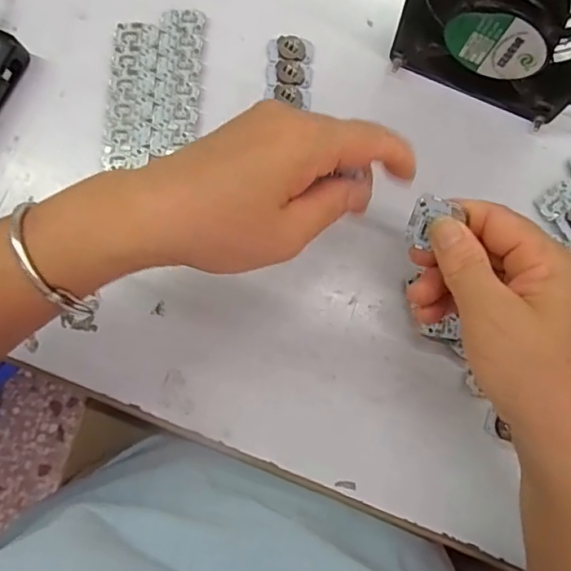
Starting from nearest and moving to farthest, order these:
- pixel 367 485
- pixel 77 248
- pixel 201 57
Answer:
pixel 77 248 < pixel 367 485 < pixel 201 57

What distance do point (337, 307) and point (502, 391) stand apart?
0.431 feet

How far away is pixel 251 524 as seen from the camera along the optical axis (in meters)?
0.32

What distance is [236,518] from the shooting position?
1.060 feet

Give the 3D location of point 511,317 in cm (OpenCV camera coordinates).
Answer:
(9.9, 1.4, 23.5)

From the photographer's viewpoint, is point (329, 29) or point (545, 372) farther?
point (329, 29)

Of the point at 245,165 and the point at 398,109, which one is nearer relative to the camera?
the point at 245,165

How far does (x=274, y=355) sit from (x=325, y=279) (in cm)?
5.7

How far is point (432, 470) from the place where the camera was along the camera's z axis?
34.2 cm

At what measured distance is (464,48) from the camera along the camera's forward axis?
324mm

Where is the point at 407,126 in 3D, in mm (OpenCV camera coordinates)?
(85, -111, 368)

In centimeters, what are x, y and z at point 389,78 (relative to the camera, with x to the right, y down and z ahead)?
(7.4, -14.6, 37.3)

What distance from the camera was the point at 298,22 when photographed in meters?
0.38

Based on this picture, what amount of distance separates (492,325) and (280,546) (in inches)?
6.56

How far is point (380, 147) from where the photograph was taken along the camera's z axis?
245 mm

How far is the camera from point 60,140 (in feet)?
1.22

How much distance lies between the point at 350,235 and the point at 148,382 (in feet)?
0.51

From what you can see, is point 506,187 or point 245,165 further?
point 506,187

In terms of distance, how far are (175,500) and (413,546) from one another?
0.15m

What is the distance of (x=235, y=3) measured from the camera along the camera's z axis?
1.245 ft

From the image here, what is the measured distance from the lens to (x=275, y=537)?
0.31 meters

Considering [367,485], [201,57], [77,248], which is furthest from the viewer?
[201,57]

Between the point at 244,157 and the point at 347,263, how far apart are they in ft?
0.46
